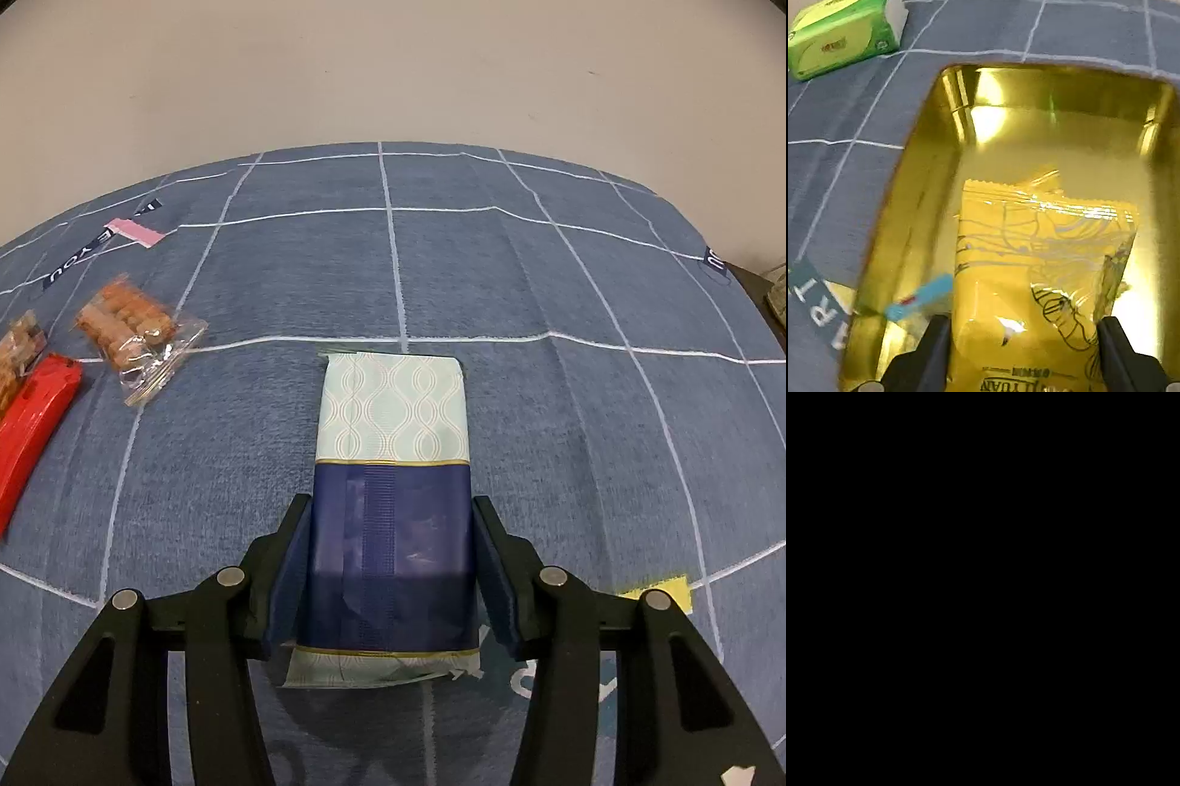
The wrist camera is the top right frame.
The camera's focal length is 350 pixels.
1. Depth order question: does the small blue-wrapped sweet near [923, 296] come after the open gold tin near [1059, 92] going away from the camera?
No
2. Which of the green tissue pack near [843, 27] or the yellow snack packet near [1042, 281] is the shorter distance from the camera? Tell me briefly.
the yellow snack packet
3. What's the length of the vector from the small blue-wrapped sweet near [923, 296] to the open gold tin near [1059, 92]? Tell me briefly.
17 cm
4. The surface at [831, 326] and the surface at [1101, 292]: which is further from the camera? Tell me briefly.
My answer is the surface at [831, 326].
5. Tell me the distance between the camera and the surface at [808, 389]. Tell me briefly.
That's 19 cm.
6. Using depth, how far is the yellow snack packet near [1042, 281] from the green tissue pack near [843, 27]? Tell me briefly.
Roughly 34 cm in a straight line.
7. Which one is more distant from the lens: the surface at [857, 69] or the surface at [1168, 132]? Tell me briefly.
The farther one is the surface at [857, 69].
